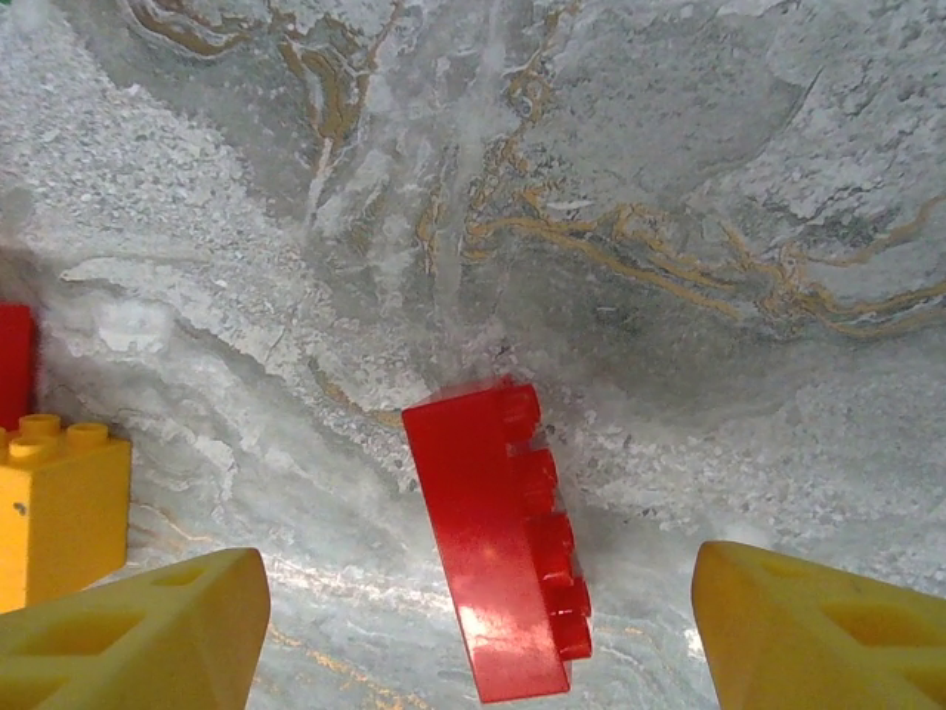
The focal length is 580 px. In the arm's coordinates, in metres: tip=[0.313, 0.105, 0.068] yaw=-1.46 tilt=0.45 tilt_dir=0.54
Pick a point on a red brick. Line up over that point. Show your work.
Red brick: pixel (495, 562)
Going straight down, the gripper lands at: (502, 530)
Error right in the image ≈ -0.001 m
Error up in the image ≈ -0.007 m
Image right, in the arm's axes = (cos(yaw), sin(yaw)) = (cos(-1.46), sin(-1.46)) = (0.111, -0.994)
Image up, in the arm's axes = (-sin(yaw), cos(yaw)) = (0.994, 0.111)
Move = error right × image right + error up × image up = -0.001 × (0.111, -0.994) + (-0.007) × (0.994, 0.111) = (-0.007, 0.000) m
Goal = tip + move = (0.313, 0.105) + (-0.007, 0.000) = (0.306, 0.105) m
Distance to move = √((-0.007)² + 0.000²) = 0.007 m
Lined up to begin with (within 0.02 m)? 0.007 < 0.02, so yes
